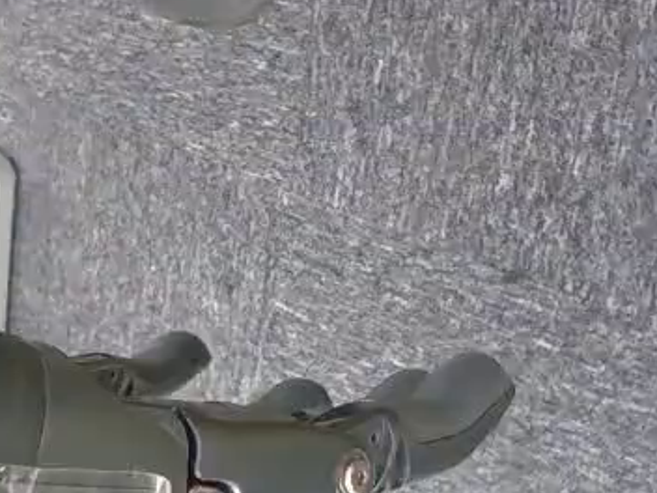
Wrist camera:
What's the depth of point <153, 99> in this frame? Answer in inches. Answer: Roughly 37.9 in.
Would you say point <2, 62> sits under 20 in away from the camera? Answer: No.
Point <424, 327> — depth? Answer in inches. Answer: Roughly 30.8 in.
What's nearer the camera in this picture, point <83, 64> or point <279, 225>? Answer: Point <279, 225>.
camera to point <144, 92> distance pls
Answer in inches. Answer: Roughly 38.1 in.
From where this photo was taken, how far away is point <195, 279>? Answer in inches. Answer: Roughly 38.6 in.
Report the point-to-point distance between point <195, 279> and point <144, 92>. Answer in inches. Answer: Roughly 9.3 in.
